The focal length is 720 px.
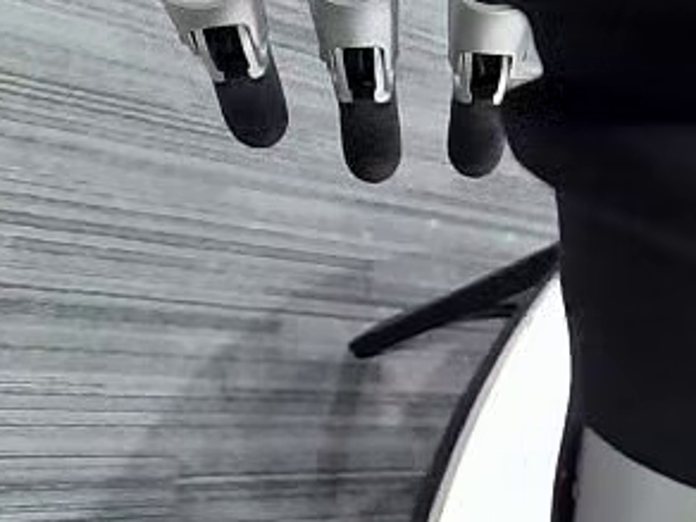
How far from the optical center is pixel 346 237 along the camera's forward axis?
2.323 ft

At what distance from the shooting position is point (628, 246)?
2.25 inches

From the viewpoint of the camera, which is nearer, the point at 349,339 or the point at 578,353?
the point at 578,353

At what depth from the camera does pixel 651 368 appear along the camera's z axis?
0.195 ft

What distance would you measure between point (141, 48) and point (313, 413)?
35.0 cm

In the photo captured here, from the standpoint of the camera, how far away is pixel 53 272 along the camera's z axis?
0.619 meters

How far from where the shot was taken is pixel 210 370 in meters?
0.639

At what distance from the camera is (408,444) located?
0.684m

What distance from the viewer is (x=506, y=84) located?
16.8 cm

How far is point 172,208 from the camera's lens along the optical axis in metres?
0.659

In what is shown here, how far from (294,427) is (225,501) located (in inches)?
3.07

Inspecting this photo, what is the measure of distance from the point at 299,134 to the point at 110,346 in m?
0.249

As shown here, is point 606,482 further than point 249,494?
No

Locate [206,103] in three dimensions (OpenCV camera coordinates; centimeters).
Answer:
(-12.1, -13.9, 68.7)

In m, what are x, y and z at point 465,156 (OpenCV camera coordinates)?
(0.032, -0.028, 0.195)

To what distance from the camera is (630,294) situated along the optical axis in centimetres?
5.9

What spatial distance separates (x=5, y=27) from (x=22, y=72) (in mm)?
39

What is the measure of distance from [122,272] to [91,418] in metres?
0.114

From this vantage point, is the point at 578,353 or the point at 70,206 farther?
the point at 70,206

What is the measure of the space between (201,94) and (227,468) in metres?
0.326

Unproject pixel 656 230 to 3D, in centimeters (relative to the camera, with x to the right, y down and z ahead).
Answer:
(2.4, -0.2, 5.4)
